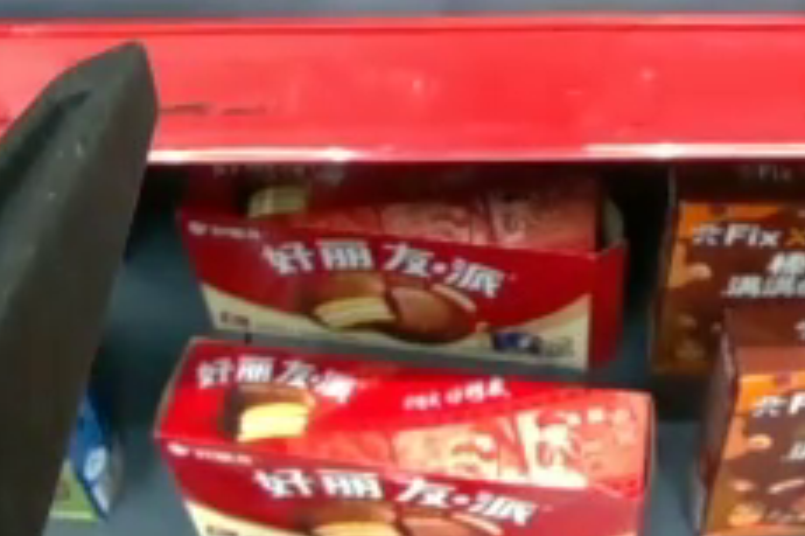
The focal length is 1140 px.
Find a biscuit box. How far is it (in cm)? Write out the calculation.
Pixel: (467, 474)
Endpoints: (154, 435), (641, 496)
Size in pixels = √((641 - 154)² + (496 - 435)²) = 491 px
Actual size ≈ 22.3 cm
Depth = focal length × actual size / size in pixels = 1140 × 22.3 / 491 = 51.8 cm
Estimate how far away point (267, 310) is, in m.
0.647
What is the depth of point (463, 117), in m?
0.286
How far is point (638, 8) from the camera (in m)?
0.281
